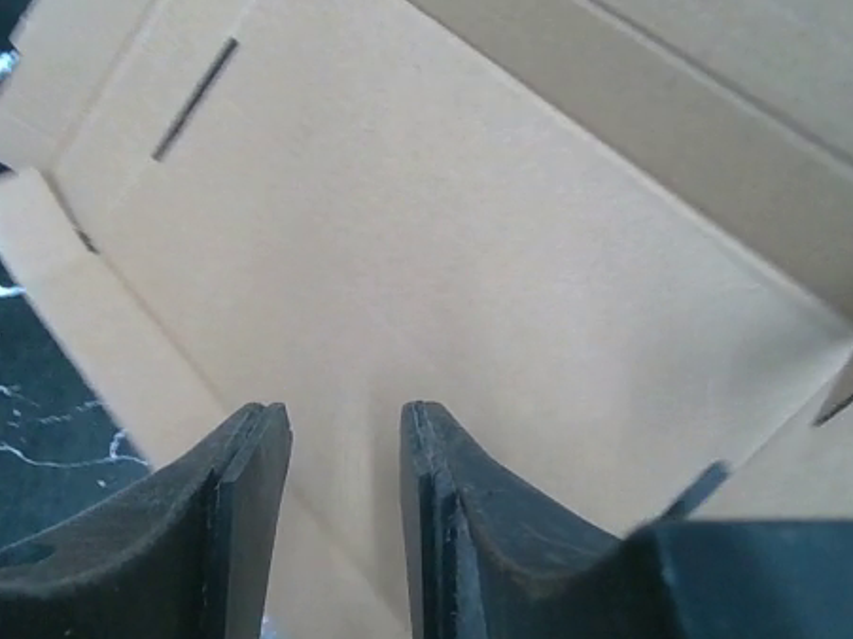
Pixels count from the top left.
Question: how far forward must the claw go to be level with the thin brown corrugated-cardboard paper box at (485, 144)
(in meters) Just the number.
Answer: 0.089

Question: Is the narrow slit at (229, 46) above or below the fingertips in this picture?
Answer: above

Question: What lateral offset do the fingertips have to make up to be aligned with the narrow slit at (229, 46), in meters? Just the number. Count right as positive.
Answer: -0.038

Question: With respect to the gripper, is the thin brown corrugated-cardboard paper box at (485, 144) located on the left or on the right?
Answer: right

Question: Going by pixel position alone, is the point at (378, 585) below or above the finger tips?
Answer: below

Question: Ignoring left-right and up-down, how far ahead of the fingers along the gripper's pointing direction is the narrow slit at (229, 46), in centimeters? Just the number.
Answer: 15.1

